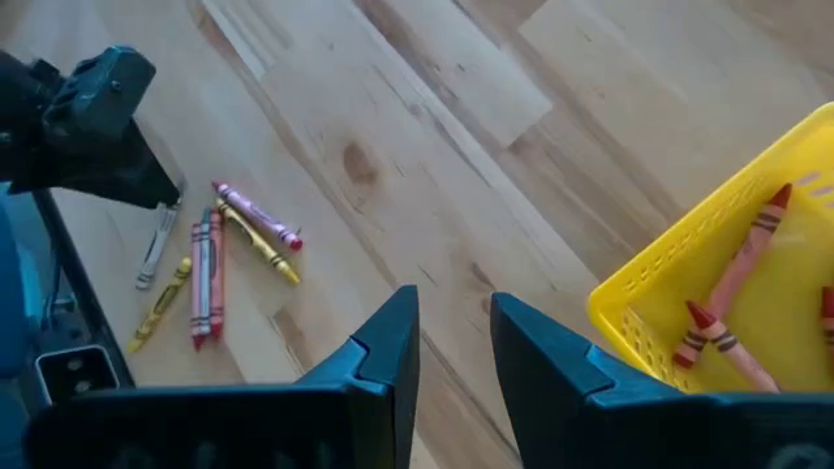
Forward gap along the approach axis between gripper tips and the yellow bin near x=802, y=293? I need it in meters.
Close to 0.066 m.
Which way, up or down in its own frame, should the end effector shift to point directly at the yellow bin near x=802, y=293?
Go down.
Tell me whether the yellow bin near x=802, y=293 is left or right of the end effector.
Going by the photo, right.
